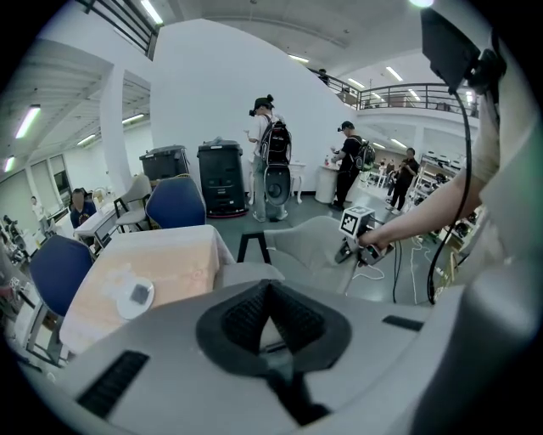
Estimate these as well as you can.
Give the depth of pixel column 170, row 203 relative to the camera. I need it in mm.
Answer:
761 millimeters
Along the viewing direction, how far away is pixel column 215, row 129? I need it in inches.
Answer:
70.5 inches
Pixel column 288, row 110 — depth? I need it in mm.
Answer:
1881 millimeters
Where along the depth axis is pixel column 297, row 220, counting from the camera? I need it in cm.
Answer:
192.5 centimeters
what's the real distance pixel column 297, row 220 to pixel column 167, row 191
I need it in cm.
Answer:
165.3 centimeters
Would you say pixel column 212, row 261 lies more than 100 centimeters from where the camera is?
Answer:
No
